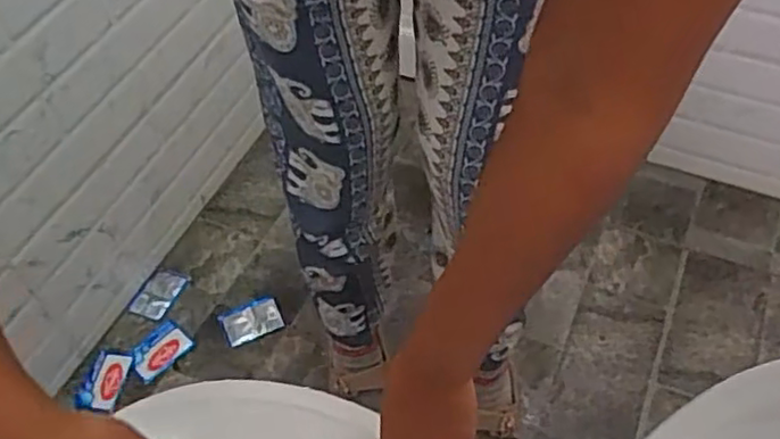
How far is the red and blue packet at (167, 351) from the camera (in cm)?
109.2
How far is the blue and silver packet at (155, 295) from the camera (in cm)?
115.7
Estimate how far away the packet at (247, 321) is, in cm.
112.0
